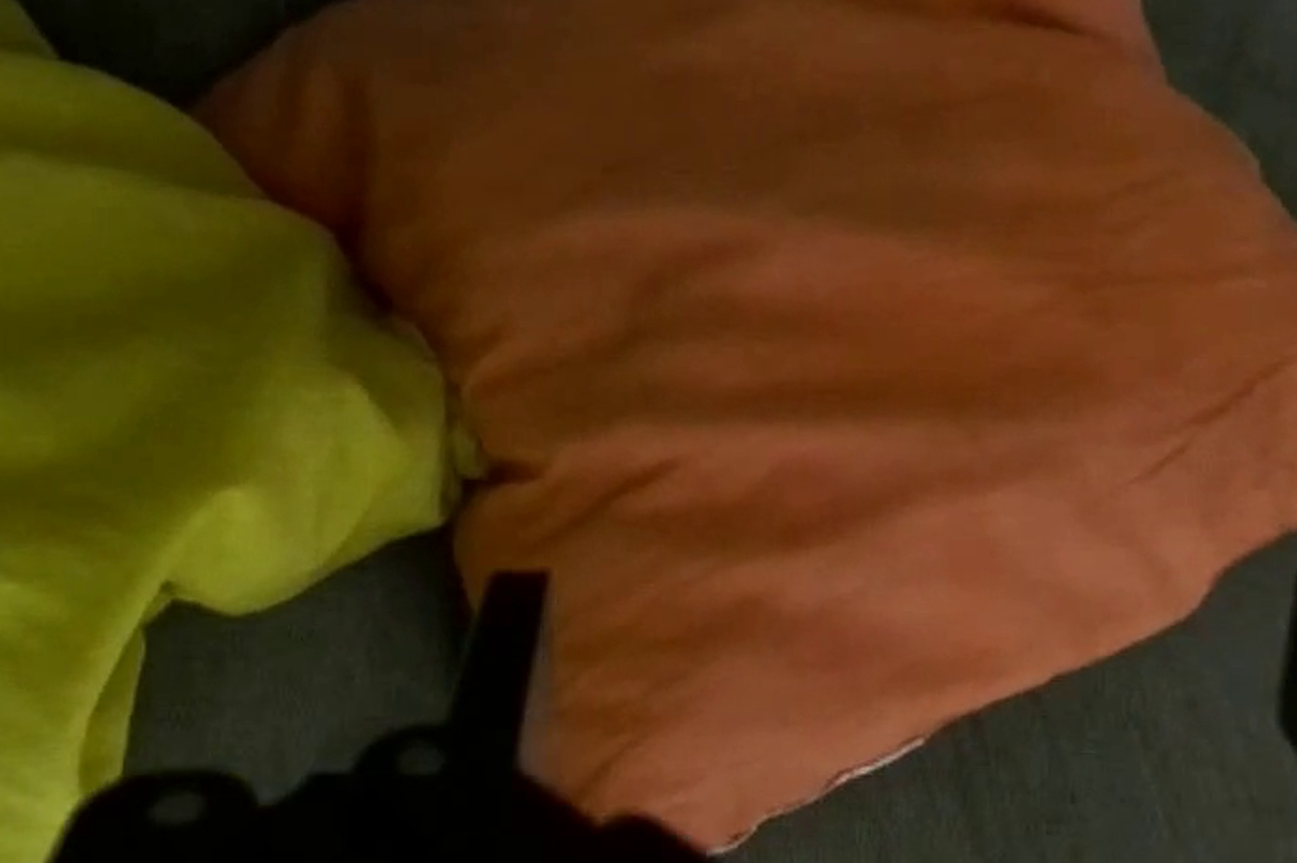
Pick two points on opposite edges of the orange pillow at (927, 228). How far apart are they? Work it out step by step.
Real size ~ 30.8 cm
Edges: (483, 451), (1187, 99)
Size in pixels = sqrt((1187 - 483)**2 + (451 - 99)**2) = 787 px
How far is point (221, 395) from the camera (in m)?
0.42
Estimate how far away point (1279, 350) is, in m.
0.53
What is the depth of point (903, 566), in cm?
47.9
